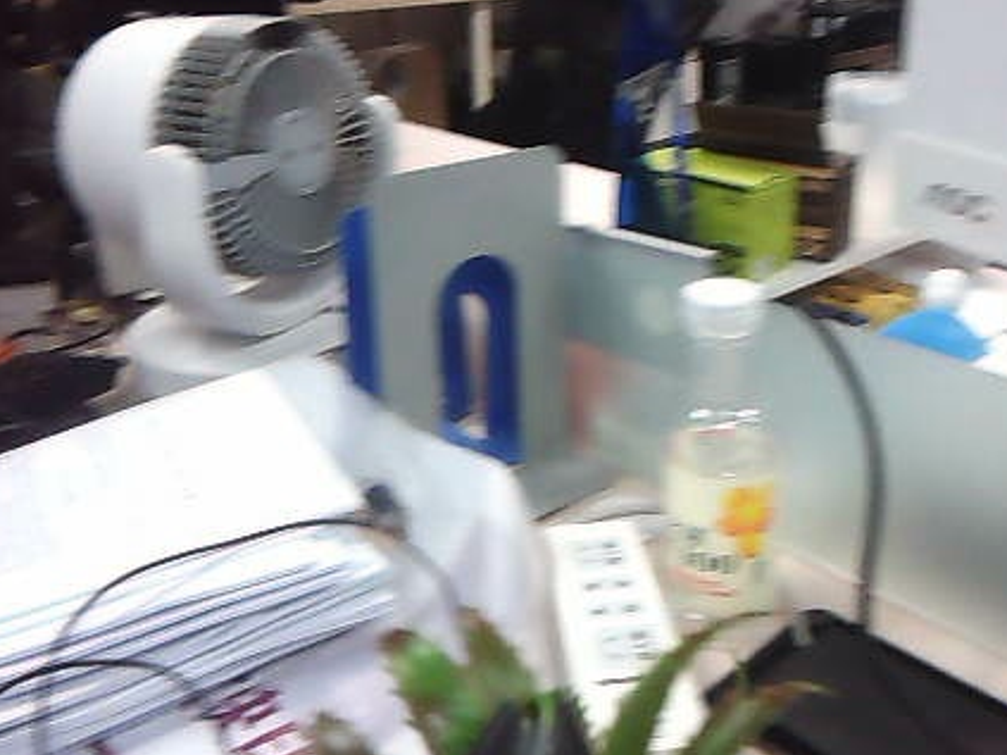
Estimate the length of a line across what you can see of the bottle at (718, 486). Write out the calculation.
Physical size ≈ 18.3 cm
Edges: (718, 279), (718, 618)
Size in pixels = 618 − 279 = 339 px
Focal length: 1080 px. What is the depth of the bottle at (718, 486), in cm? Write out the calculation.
Distance = focal length × physical size / size in pixels = 1080 × 18.3 / 339 = 58.3 cm
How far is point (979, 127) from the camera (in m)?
0.755
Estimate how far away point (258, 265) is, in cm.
79.4
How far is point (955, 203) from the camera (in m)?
0.788
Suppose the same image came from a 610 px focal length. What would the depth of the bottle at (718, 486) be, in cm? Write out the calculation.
Distance = focal length × physical size / size in pixels = 610 × 18.3 / 339 = 32.9 cm
